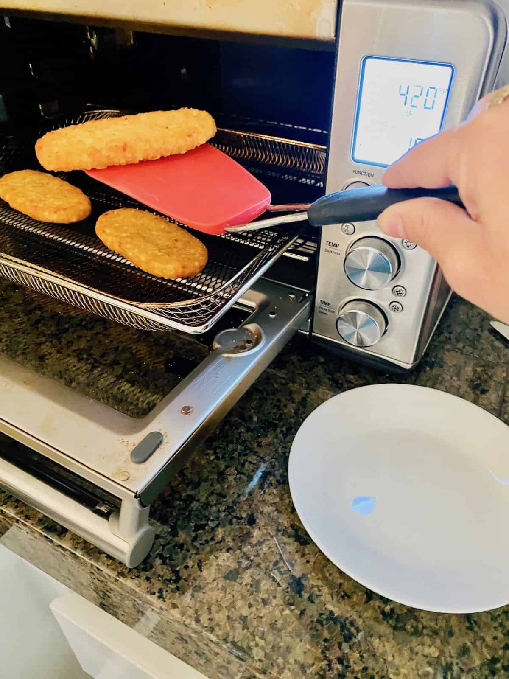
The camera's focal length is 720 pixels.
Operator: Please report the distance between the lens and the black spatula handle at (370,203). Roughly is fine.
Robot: 31 cm
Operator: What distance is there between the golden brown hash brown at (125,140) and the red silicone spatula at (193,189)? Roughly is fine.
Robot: 5 cm
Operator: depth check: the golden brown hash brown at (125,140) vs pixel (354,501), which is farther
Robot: The golden brown hash brown at (125,140)
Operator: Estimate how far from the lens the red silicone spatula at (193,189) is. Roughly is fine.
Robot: 43 cm
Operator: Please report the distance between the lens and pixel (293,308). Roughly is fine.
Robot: 43 cm
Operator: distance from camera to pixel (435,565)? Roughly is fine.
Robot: 34 cm
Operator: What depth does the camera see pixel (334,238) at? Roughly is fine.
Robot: 40 cm
